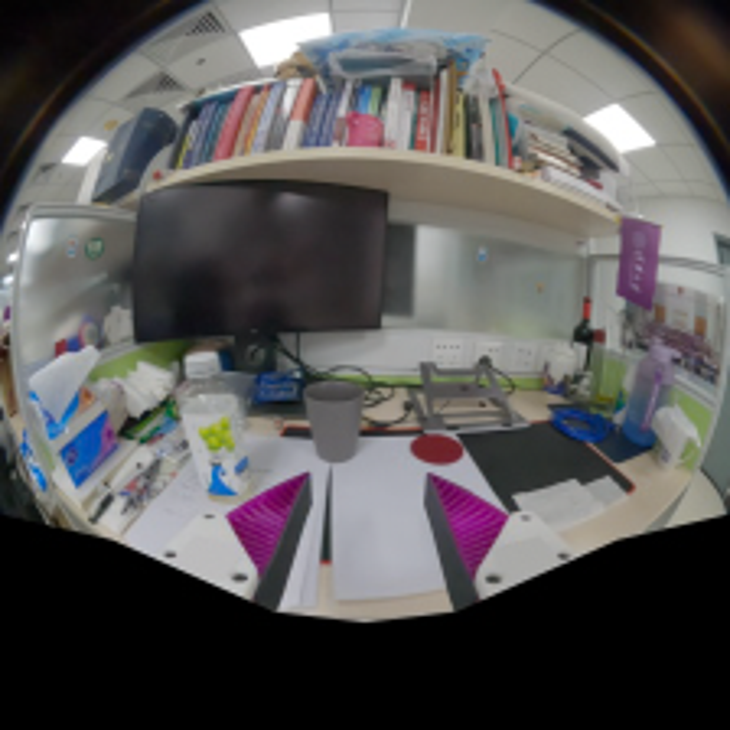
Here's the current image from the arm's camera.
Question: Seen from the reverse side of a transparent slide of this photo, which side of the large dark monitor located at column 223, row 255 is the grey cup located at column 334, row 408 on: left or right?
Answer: Left

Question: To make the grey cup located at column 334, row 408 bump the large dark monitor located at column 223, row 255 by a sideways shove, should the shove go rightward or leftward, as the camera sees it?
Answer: Leftward

